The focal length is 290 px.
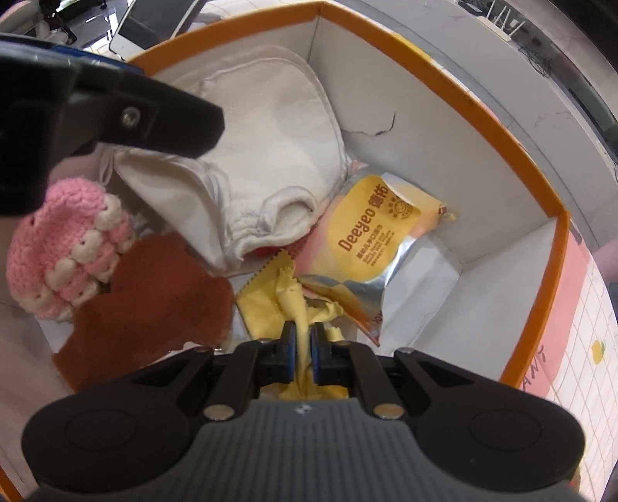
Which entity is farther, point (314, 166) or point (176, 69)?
point (314, 166)

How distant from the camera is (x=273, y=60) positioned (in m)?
0.18

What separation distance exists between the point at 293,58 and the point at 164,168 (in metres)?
0.13

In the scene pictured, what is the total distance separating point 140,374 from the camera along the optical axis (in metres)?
0.07

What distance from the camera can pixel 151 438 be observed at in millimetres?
45

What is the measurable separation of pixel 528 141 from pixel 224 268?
1.52 meters

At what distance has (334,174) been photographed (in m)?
0.22

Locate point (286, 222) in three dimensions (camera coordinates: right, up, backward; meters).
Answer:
(-0.012, 0.025, -0.188)

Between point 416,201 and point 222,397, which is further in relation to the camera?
point 416,201

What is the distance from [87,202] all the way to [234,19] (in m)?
0.14

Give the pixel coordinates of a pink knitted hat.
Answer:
[65,246]

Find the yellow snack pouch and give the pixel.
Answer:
(370, 239)

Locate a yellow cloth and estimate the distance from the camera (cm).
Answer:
(270,308), 18.7 cm

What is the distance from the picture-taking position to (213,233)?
0.17 metres

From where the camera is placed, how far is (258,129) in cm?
19.5

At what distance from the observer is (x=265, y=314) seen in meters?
0.19

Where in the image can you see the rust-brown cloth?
[155,305]

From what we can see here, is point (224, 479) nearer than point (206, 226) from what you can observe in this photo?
Yes

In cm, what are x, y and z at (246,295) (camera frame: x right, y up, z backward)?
(-3.9, -2.3, -19.1)

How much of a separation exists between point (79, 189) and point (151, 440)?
137mm

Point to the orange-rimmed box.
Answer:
(556,231)

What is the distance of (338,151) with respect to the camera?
0.717ft
